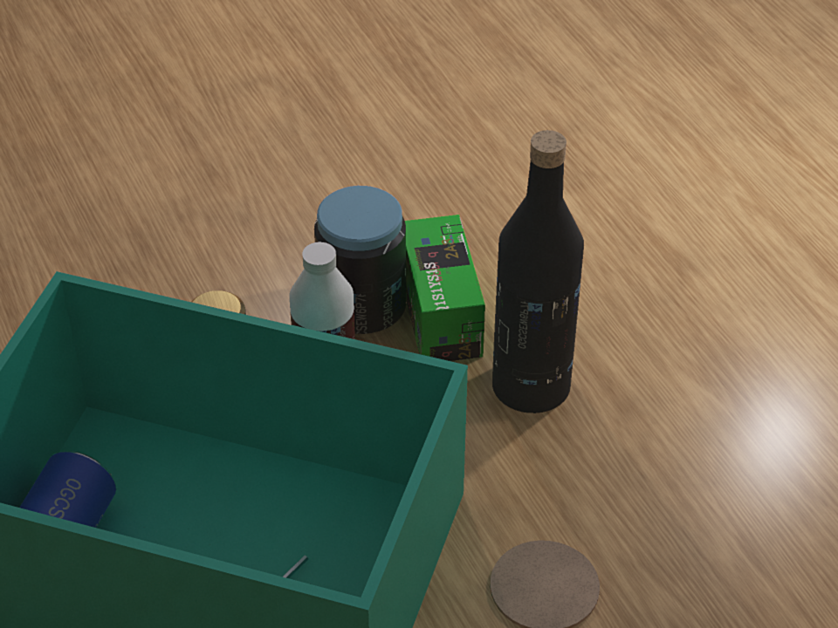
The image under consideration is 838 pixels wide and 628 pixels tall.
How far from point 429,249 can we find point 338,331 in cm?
16.3

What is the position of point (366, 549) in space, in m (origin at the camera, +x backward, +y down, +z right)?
(-1.499, 0.208, -0.047)

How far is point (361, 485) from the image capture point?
1.551 metres

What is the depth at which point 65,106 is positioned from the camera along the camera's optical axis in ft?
6.395

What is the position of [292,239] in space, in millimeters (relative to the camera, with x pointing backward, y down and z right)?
(-1790, -79, -133)

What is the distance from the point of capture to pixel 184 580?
130.1cm

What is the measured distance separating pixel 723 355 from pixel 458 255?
0.278 m

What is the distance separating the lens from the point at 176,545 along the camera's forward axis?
1.502 metres

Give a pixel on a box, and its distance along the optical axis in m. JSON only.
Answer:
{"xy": [443, 290], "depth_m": 1.631}

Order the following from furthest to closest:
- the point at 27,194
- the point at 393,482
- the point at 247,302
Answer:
the point at 27,194, the point at 247,302, the point at 393,482

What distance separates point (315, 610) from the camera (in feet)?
4.182

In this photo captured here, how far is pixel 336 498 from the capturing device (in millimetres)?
1540

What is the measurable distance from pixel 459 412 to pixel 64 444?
0.395m

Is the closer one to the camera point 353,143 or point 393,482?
point 393,482

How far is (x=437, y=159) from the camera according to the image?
6.181 feet

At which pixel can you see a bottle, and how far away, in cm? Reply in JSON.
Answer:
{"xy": [538, 288], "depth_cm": 150.1}

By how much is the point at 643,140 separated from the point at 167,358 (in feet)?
2.141

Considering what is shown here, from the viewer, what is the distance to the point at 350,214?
5.337ft

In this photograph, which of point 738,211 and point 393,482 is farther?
point 738,211
